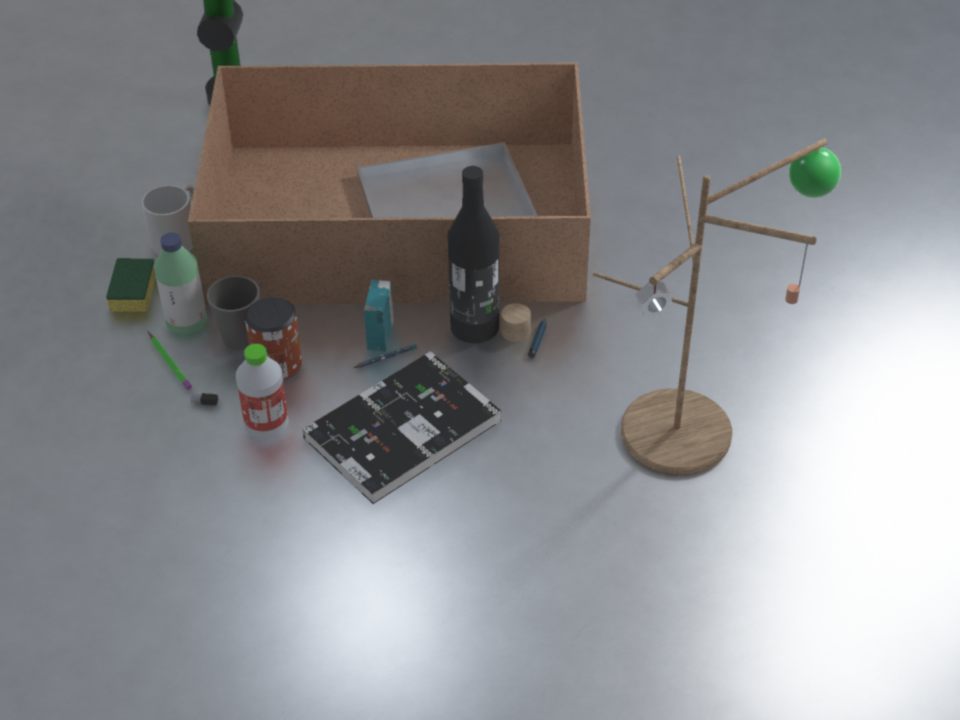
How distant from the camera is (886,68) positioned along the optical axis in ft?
9.463

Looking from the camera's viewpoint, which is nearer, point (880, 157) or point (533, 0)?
point (880, 157)

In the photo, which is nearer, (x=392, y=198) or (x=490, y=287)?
(x=490, y=287)

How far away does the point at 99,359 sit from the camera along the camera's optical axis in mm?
2372

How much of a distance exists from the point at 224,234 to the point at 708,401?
29.98 inches

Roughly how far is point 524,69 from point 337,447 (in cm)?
78.0

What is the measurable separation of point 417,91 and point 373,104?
0.080 m

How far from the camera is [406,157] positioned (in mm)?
2706

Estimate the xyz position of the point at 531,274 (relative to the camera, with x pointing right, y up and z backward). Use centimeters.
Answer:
(7.9, 13.2, -241.2)

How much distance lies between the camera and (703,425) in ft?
7.373

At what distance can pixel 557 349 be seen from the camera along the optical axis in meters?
2.378

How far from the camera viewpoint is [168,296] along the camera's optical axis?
235.7 cm

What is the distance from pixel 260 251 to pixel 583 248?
490mm

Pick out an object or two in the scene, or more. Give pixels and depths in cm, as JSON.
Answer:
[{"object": "cup", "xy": [232, 308], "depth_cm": 239.6}, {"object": "box", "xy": [378, 315], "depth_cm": 232.4}]

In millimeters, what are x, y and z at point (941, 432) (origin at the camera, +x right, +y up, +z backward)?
(664, -104, -2253)

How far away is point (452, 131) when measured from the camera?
2.707 m

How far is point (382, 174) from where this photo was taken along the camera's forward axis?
8.758ft

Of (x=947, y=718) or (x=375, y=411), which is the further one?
(x=375, y=411)
